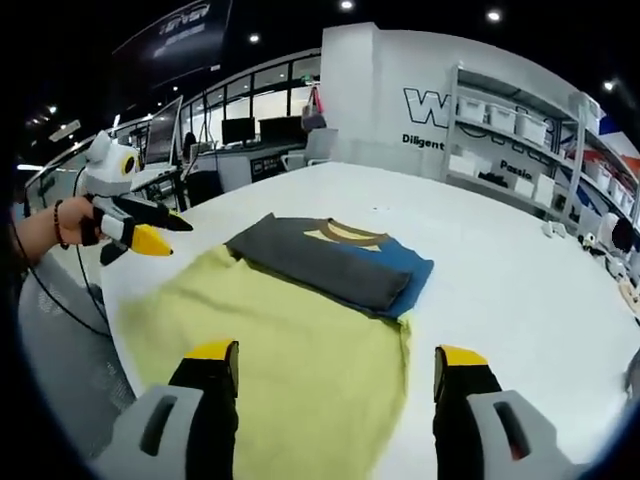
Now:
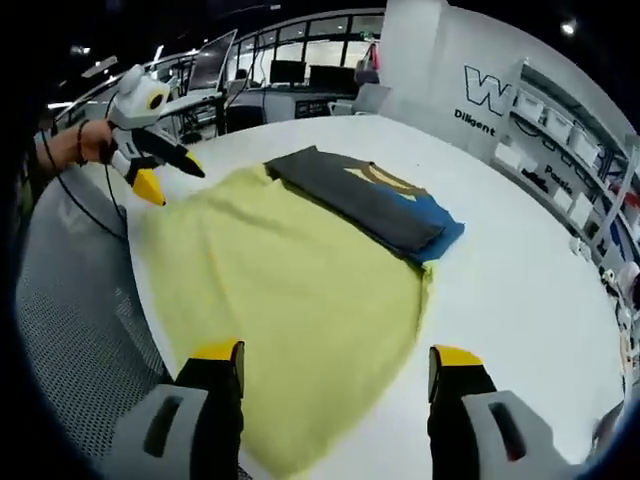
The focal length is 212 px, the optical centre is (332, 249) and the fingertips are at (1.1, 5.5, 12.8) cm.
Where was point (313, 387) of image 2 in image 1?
[317, 458]
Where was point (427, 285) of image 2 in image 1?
[406, 339]
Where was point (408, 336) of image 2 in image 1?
[397, 393]
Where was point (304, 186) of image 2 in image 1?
[267, 264]
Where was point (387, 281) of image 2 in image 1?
[365, 346]
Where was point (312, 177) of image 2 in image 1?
[274, 251]
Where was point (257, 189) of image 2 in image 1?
[223, 272]
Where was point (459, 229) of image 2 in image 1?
[428, 267]
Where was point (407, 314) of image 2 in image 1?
[391, 373]
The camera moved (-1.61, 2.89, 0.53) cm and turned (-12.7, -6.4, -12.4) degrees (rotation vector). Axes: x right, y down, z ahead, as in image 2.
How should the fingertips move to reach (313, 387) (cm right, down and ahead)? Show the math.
Same point in image 1: (317, 458)
Lens distortion: too large to triangulate
Estimated depth ≈ 13.3 cm
Right of the camera ≈ -1.4 cm
Down from the camera ≈ 10.3 cm
From the fingertips = (right, down, depth) - fingertips = (-1.4, 10.3, 13.3) - (1.1, 5.5, 12.8) = (-2.5, 4.8, 0.5) cm
Between the fingers? no
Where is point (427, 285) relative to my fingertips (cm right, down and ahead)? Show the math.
Same point in image 1: (406, 339)
Lens distortion: too large to triangulate
Estimated depth ≈ 20.1 cm
Right of the camera ≈ 9.8 cm
Down from the camera ≈ 3.7 cm
From the fingertips = (right, down, depth) - fingertips = (9.8, 3.7, 20.1) - (1.1, 5.5, 12.8) = (8.7, -1.8, 7.3) cm
Between the fingers? no
